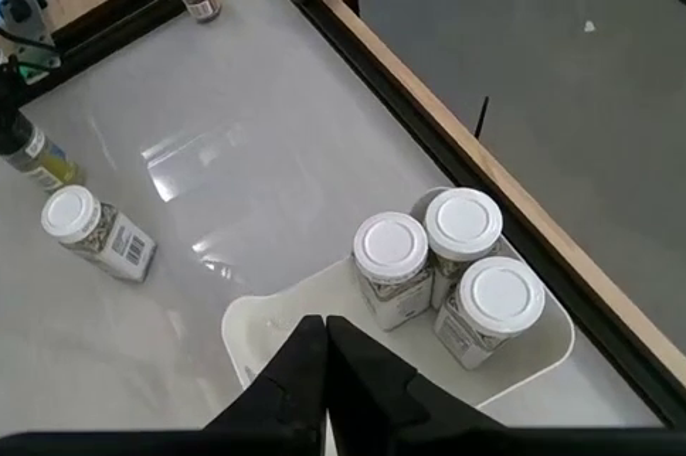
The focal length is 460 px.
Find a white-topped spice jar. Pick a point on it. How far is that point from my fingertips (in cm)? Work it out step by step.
Where the fingertips would meet: at (328, 335), depth ≈ 10.9 cm
White-topped spice jar: at (464, 218), depth ≈ 28.5 cm
Forward = object depth - fingertip depth = 28.5 - 10.9 = 17.6 cm
Right of the fingertips ≈ 10.1 cm
Down from the fingertips ≈ -4.2 cm
Straight-line distance = √(forward² + right² + down²) = √(17.6² + 10.1² + (-4.2)²) = 20.7 cm
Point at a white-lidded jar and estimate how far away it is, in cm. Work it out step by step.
Pixel: (492, 309)
Edges: (462, 279), (514, 336)
Size in pixels = √((514 - 462)² + (336 - 279)²) = 77 px
Actual size ≈ 4.2 cm
Depth = focal length × actual size / size in pixels = 460 × 4.2 / 77 = 25.1 cm
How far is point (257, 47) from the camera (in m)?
0.543
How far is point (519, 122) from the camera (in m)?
1.391
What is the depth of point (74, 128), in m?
0.558
